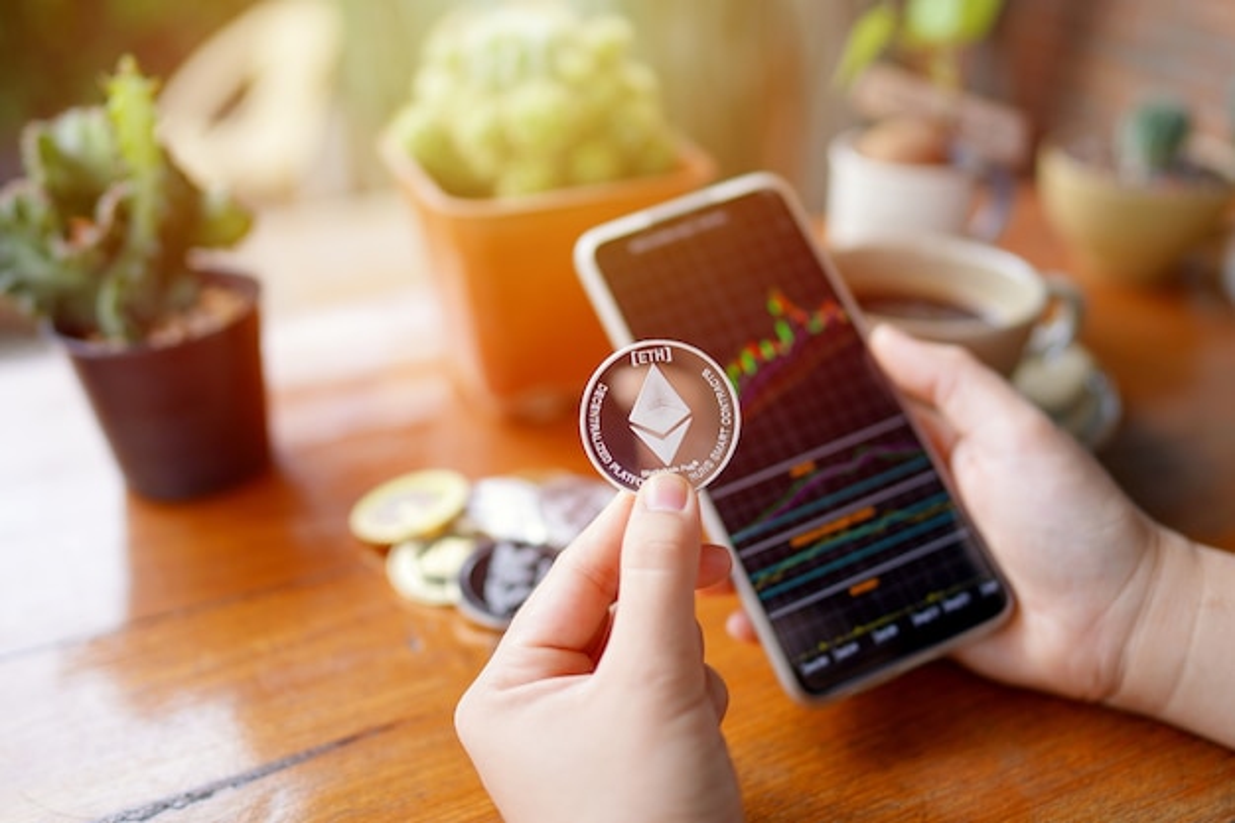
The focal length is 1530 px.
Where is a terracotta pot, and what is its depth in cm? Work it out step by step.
Position in the image: (523, 281)
Opposite edges: (476, 399), (563, 190)
Apparent size = sqrt((563 - 476)**2 + (399 - 190)**2) = 226 px
Actual size ~ 8.5 cm
Depth = focal length * actual size / apparent size = 1530 * 8.5 / 226 = 57.5 cm
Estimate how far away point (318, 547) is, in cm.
53.1
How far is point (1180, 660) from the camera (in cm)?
45.5
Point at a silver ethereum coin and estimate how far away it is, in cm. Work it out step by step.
Position in the image: (659, 415)
Opposite edges: (581, 417), (738, 411)
Apparent size = sqrt((738 - 581)**2 + (417 - 411)**2) = 157 px
Actual size ~ 4.1 cm
Depth = focal length * actual size / apparent size = 1530 * 4.1 / 157 = 40.0 cm
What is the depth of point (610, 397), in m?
0.40
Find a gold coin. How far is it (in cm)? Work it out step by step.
Position in the image: (429, 569)
Opposite edges: (389, 581), (474, 549)
Apparent size = sqrt((474 - 389)**2 + (581 - 549)**2) = 91 px
Actual size ~ 3.1 cm
Depth = focal length * actual size / apparent size = 1530 * 3.1 / 91 = 52.1 cm
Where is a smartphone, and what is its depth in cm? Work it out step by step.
Position in the image: (803, 441)
Opposite edges: (677, 200), (918, 662)
Apparent size = sqrt((918 - 677)**2 + (662 - 200)**2) = 521 px
Actual size ~ 16.3 cm
Depth = focal length * actual size / apparent size = 1530 * 16.3 / 521 = 47.9 cm
